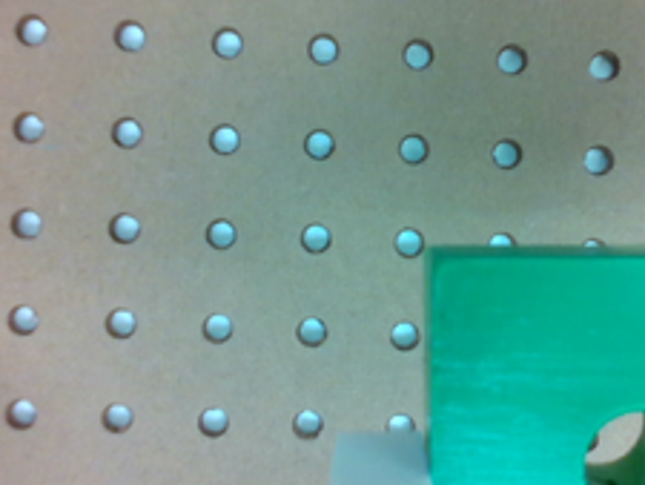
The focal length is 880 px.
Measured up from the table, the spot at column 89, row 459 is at 0.0cm.
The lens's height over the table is 23.8cm.
